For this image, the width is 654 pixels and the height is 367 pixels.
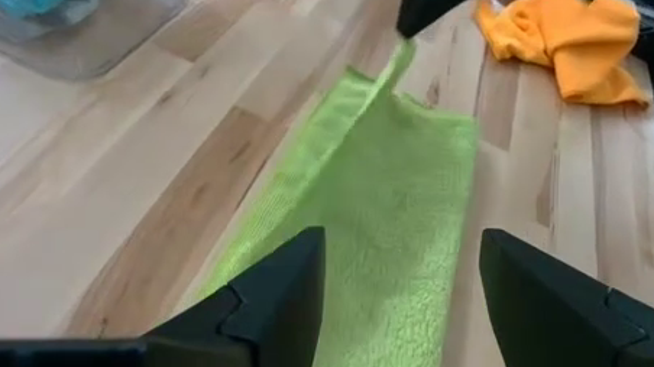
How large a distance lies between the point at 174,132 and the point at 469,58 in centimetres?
31.4

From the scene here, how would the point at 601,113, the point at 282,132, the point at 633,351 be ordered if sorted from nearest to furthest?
1. the point at 633,351
2. the point at 282,132
3. the point at 601,113

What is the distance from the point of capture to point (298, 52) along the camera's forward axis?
0.41 metres

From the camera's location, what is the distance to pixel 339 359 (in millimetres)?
267

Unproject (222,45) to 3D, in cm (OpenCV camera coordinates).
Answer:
(-8.5, -11.3, 38.9)

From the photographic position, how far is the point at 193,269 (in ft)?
0.91

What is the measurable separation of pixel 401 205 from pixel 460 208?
50mm

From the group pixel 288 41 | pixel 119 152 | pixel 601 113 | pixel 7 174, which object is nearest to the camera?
pixel 7 174

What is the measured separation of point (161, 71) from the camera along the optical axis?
0.35 meters

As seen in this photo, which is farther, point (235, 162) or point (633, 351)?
point (235, 162)

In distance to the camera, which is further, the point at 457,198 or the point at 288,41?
the point at 288,41

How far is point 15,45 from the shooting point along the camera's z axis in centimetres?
33.0

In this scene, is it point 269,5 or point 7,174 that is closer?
point 7,174

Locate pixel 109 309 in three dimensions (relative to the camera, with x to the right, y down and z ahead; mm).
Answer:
(-111, 65, 252)

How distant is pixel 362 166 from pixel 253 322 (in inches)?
11.47

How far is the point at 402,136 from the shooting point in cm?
38.3

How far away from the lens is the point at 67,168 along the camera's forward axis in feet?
0.95

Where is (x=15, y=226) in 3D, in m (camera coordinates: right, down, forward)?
(-0.165, 0.022, 0.264)

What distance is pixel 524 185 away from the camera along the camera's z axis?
39.3cm

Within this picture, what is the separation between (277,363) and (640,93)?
23.61 inches

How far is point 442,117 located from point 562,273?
348 mm

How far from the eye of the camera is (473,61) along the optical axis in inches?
18.98

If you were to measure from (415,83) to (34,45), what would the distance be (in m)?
0.30
